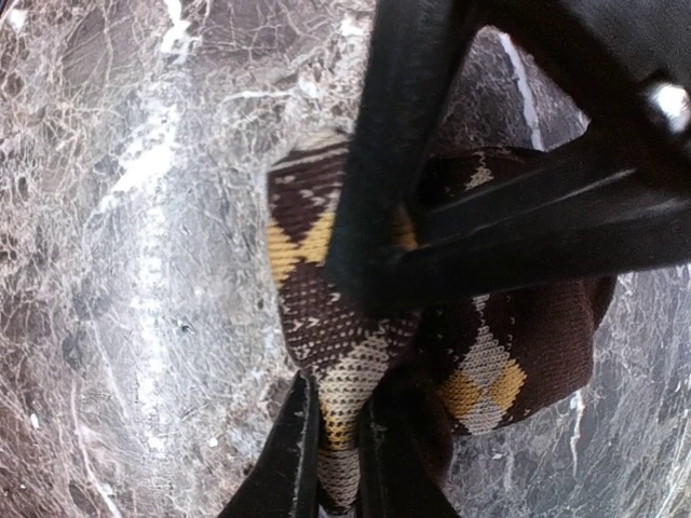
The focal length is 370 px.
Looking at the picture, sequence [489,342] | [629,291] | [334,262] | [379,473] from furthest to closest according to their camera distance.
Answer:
1. [629,291]
2. [489,342]
3. [334,262]
4. [379,473]

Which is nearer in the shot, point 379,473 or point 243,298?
point 379,473

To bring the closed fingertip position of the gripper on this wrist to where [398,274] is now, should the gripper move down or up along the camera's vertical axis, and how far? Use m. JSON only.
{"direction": "up", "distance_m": 0.027}

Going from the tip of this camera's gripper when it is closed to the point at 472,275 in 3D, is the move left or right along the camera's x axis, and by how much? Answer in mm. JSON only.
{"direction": "right", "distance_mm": 21}

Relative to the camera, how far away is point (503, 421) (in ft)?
0.306

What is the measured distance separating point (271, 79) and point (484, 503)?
0.158m

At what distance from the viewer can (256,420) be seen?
0.096 m

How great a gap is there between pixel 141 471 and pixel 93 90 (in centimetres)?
11.9

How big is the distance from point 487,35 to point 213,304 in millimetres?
125

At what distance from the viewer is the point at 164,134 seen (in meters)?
0.092

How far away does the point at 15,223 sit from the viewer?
0.086m

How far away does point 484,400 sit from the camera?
9.1 cm

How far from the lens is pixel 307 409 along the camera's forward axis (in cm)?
6.3

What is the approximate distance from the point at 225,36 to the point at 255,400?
0.352ft

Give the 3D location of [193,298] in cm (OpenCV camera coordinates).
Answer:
(-3.8, 1.0, 9.4)

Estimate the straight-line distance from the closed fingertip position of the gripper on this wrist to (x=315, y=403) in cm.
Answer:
1.4

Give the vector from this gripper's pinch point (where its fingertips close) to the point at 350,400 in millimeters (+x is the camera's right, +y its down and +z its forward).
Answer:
(2, -2, -11)

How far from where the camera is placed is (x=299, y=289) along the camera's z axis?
7.5 cm

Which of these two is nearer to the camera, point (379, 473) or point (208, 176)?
point (379, 473)

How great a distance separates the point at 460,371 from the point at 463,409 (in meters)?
0.012

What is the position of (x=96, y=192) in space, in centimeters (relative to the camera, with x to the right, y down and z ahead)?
(-6.8, -1.9, 9.0)

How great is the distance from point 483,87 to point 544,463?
13.7 centimetres

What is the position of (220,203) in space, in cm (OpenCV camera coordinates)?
(-3.0, -1.5, 9.5)

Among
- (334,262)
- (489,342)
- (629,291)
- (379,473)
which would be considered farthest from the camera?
(629,291)

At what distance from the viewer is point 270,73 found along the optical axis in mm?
96

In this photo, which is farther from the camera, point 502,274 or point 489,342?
point 489,342

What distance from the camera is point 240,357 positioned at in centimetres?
9.6
